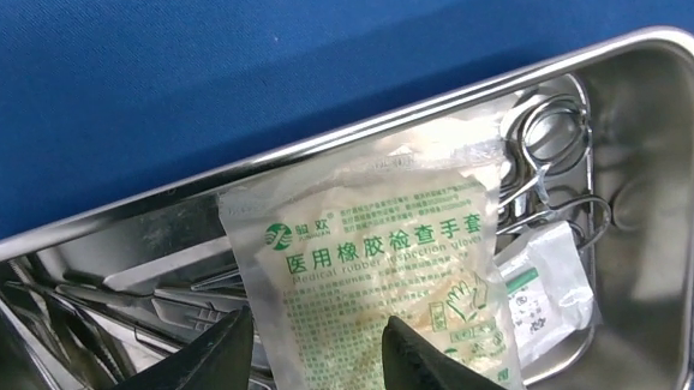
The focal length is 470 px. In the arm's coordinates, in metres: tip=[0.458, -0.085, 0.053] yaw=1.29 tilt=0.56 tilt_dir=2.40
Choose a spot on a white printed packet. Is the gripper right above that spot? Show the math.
White printed packet: at (343, 246)
Going straight down, the gripper lands at: (311, 315)
Error right in the image ≈ 0.010 m
Error up in the image ≈ 0.023 m
Image right, in the arm's axes = (cos(yaw), sin(yaw)) = (cos(1.29), sin(1.29)) = (0.277, 0.961)
Image up, in the arm's axes = (-sin(yaw), cos(yaw)) = (-0.961, 0.277)
Move = error right * image right + error up * image up = 0.010 * (0.277, 0.961) + 0.023 * (-0.961, 0.277) = (-0.019, 0.016) m
New position = tip + move = (0.458, -0.085) + (-0.019, 0.016) = (0.439, -0.069) m
Distance to move = sqrt((-0.019)^2 + 0.016^2) = 0.025 m
Lined up (within 0.02 m)? 0.025 >= 0.02, so no
